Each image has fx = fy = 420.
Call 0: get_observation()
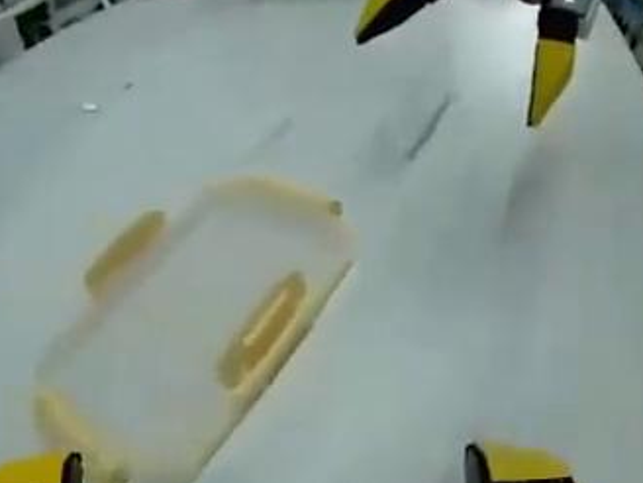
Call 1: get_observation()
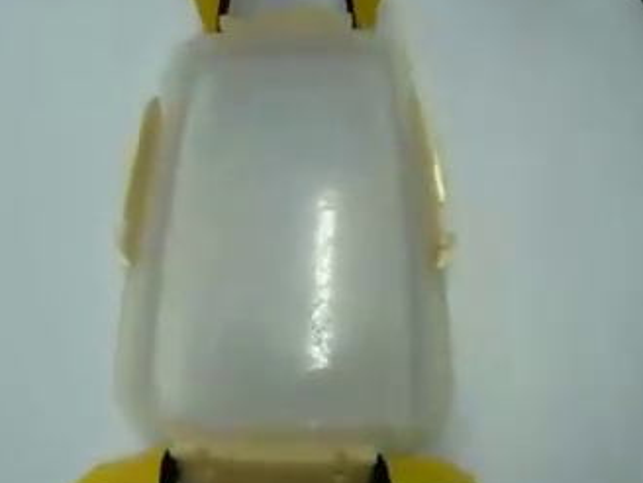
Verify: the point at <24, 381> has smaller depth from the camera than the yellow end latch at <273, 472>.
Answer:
No.
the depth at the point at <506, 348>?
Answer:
139 mm.
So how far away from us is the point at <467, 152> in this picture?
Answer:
168 mm.
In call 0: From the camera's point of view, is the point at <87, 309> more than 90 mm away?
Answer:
Yes.
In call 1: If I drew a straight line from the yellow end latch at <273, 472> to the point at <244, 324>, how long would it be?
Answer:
53 mm.
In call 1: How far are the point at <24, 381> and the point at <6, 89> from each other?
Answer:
184 mm.
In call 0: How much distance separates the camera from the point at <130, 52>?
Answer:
555 mm.
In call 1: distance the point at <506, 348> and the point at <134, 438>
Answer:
139 mm.
